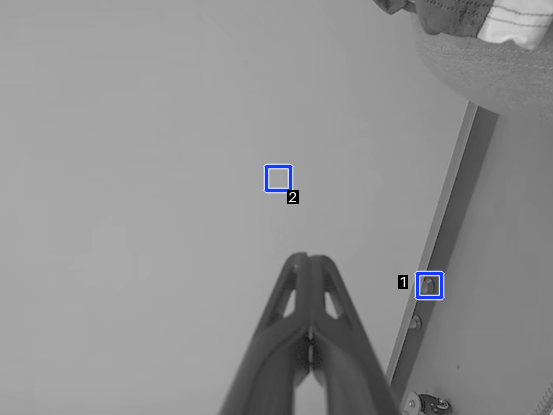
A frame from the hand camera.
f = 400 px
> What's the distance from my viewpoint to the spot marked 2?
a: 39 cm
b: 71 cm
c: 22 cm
b
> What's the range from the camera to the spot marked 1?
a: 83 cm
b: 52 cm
a
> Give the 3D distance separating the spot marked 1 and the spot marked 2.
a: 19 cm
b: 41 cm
b
